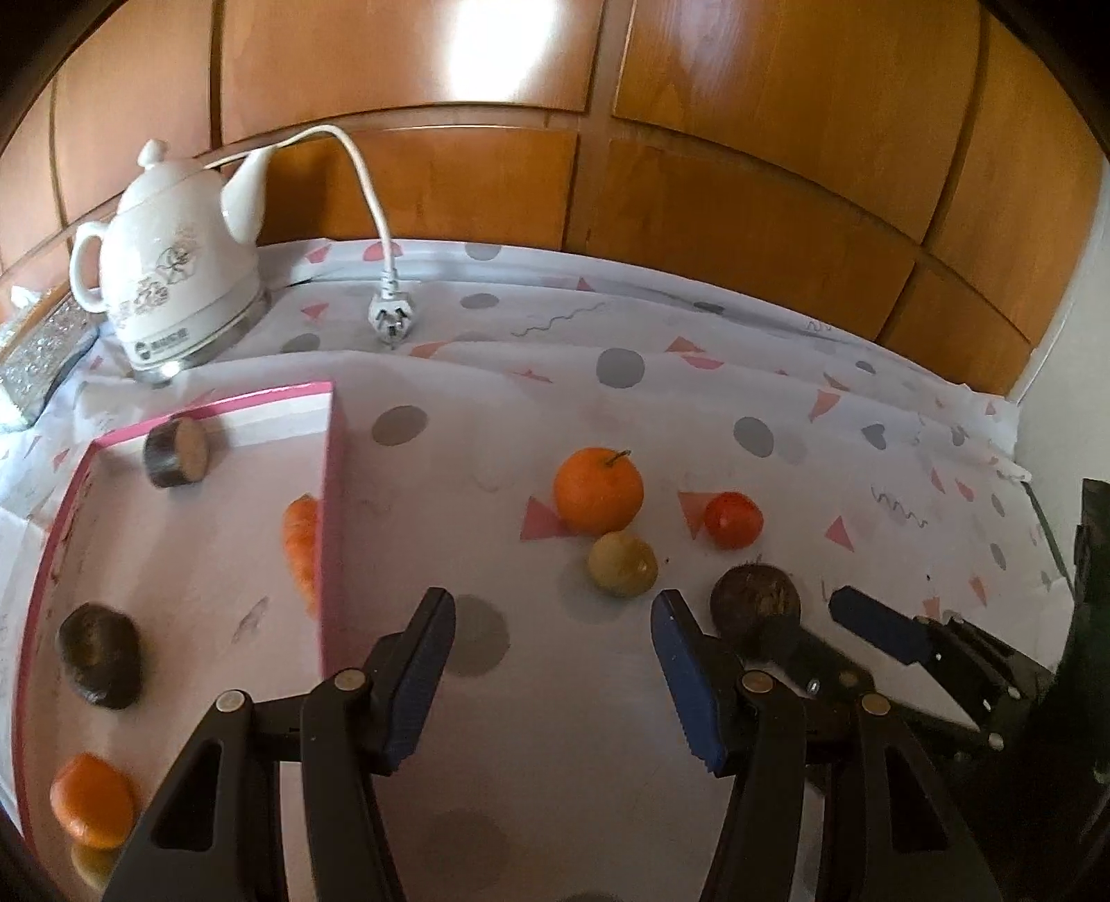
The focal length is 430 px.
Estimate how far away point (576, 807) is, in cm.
11.1
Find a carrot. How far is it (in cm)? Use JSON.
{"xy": [298, 524], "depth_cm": 14.4}
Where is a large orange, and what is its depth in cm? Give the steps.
Location: (599, 486)
Opposite edges: (553, 491), (643, 491)
Apparent span = 643 - 553 = 90 px
Physical span: about 3.7 cm
Distance = focal length * physical span / apparent span = 430 * 3.7 / 90 = 17.7 cm
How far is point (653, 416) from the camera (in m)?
0.245
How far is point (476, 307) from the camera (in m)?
0.301
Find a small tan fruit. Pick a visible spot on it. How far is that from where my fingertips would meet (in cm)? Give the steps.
Where the fingertips would meet: pixel (550, 594), depth: about 13.1 cm
Small tan fruit: pixel (622, 565), depth: about 15.8 cm
Forward = object depth - fingertip depth = 15.8 - 13.1 = 2.7 cm
Right of the fingertips: about 2.7 cm
Down from the fingertips: about -0.4 cm
Total distance = sqrt(forward^2 + right^2 + down^2) = sqrt(2.7^2 + 2.7^2 + (-0.4)^2) = 3.8 cm
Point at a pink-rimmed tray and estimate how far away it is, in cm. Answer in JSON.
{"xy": [191, 562], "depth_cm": 14.0}
